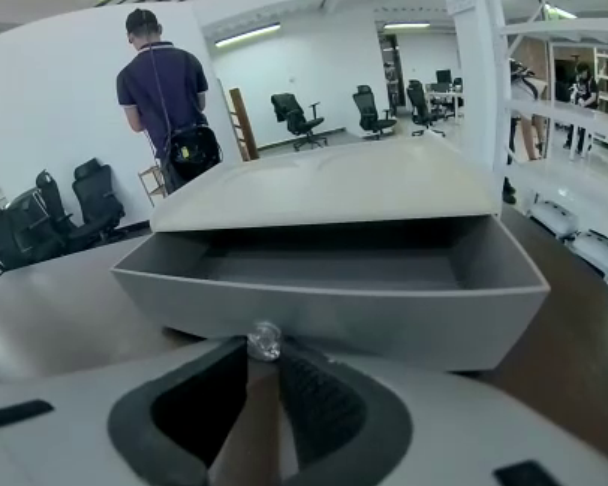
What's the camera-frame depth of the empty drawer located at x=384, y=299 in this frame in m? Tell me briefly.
Estimated at 0.10 m.
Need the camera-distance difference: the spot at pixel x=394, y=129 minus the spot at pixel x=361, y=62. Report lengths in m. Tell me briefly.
by 0.66 m
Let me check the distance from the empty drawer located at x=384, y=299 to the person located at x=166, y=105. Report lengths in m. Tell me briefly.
roughly 1.19 m
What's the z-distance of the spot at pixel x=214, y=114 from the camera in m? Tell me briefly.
I'd estimate 1.81 m.
